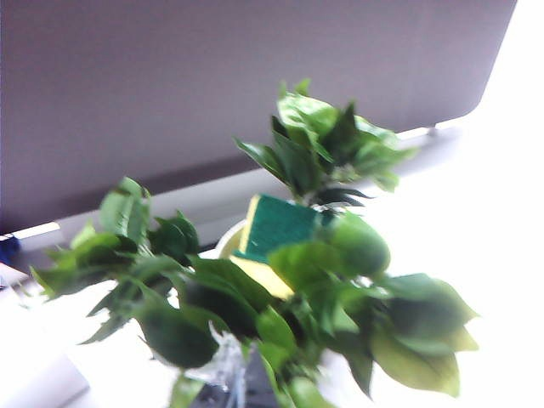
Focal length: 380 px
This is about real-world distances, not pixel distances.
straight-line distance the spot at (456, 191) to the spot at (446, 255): 0.15 m
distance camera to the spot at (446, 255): 0.55 m
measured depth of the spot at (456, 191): 0.65 m
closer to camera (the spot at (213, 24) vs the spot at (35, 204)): The spot at (213, 24)
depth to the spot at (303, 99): 0.40 m
